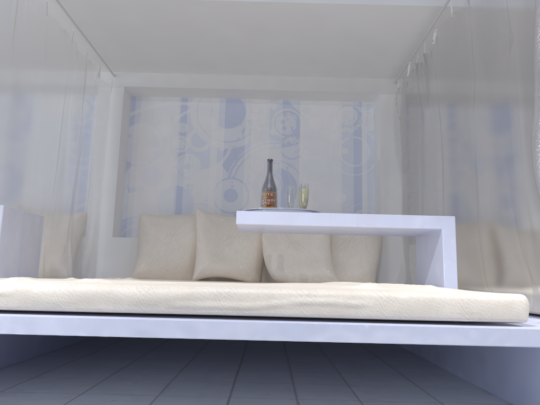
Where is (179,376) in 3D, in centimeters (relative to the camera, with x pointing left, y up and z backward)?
(39, -75, -203)

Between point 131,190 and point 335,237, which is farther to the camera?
point 131,190

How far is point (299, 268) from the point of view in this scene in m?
3.17

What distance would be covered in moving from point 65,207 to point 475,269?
7.58 ft

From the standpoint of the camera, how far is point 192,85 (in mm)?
3666

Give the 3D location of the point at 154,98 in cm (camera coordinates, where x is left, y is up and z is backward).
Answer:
(95, 86, -385)

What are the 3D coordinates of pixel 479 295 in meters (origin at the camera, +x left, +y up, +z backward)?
(-0.66, -0.29, -1.47)

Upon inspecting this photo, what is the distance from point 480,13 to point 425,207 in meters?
1.12

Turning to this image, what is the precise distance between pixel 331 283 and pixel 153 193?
2.13 metres

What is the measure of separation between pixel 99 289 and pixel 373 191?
8.80 ft

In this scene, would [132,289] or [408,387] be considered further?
[408,387]

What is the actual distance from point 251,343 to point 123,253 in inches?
45.6

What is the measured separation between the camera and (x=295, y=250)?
3.26m

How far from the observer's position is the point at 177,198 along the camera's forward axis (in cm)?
372

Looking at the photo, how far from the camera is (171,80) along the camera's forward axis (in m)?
3.67

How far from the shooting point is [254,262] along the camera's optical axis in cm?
331

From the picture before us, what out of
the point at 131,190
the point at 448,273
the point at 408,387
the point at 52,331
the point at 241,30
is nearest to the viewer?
the point at 52,331

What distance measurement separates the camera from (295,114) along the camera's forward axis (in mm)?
3840

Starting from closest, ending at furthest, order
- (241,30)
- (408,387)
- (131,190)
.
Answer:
1. (408,387)
2. (241,30)
3. (131,190)

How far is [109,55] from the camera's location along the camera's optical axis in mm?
3397

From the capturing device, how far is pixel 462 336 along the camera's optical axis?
4.63 feet

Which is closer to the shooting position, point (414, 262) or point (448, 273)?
point (448, 273)

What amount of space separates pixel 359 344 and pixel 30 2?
2.82 metres
